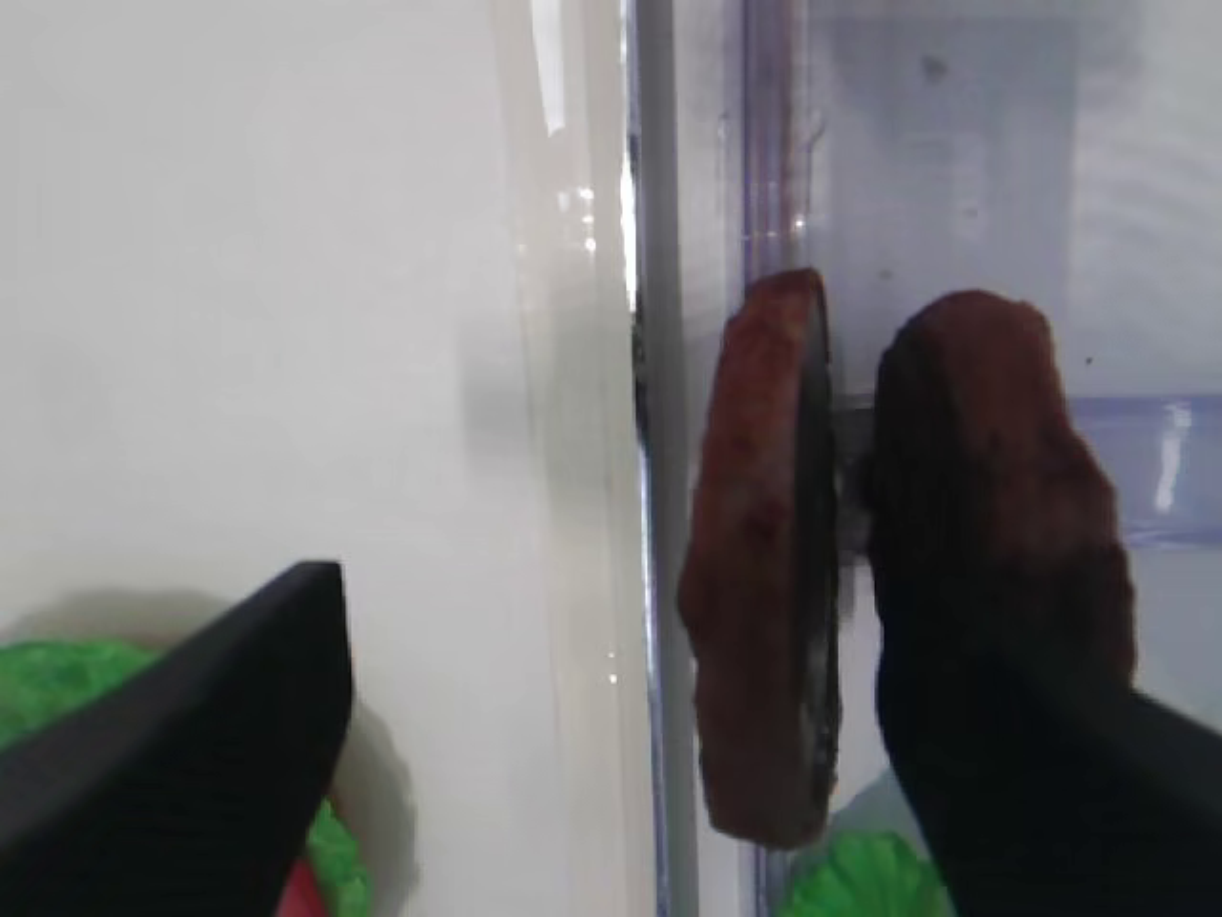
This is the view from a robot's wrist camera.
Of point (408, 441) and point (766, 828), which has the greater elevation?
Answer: point (766, 828)
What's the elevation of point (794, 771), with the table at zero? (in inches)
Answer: 3.7 inches
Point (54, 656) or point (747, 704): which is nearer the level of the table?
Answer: point (54, 656)
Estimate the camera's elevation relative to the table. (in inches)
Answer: 7.9 inches
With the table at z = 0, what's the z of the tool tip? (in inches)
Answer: 3.5 inches
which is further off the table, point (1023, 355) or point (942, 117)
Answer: point (1023, 355)
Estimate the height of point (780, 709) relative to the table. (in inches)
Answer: 3.8 inches
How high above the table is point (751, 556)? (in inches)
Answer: 3.7 inches
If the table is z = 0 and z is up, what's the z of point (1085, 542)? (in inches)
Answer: 3.6 inches
